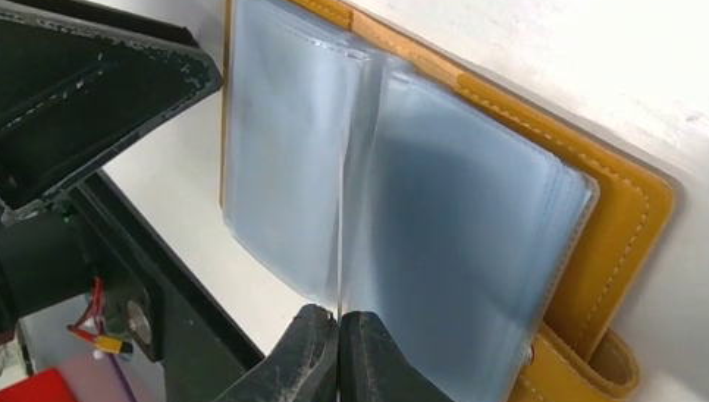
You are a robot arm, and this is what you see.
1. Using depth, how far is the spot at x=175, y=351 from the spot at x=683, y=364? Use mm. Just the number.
317
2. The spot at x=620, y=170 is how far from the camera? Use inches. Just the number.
5.3
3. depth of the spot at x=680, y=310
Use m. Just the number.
0.137
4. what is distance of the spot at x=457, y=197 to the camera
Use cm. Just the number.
16.2
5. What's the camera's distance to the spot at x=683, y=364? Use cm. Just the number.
14.0
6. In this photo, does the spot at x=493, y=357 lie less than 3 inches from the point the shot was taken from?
No
